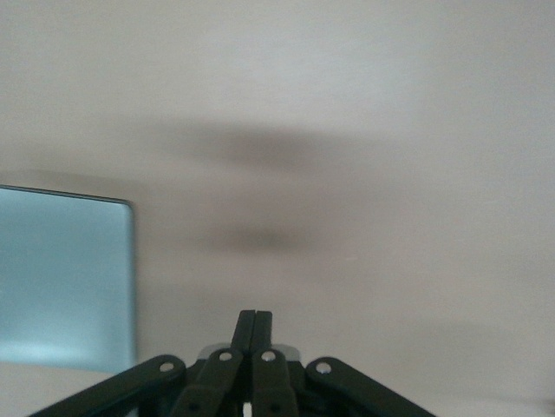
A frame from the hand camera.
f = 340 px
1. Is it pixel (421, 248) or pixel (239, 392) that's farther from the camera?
pixel (421, 248)
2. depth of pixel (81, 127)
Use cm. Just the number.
31.5
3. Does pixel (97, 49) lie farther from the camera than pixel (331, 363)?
Yes.
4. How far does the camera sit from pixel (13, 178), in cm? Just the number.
33.0
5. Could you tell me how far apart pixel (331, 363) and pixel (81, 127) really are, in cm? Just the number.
31.7
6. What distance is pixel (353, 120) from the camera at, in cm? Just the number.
31.0
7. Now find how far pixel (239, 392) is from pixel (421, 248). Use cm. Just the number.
27.9
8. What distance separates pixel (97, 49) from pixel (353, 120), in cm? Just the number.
23.8
